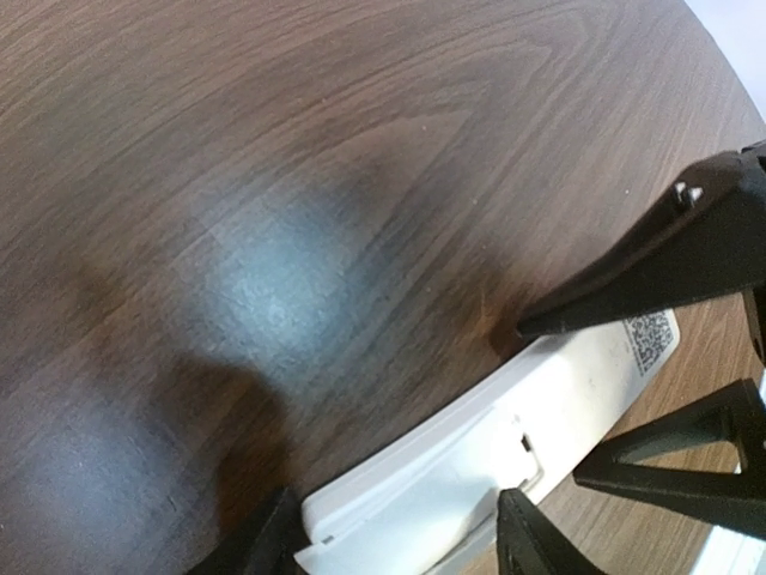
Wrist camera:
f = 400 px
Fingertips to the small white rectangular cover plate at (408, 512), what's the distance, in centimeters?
1.0 centimeters
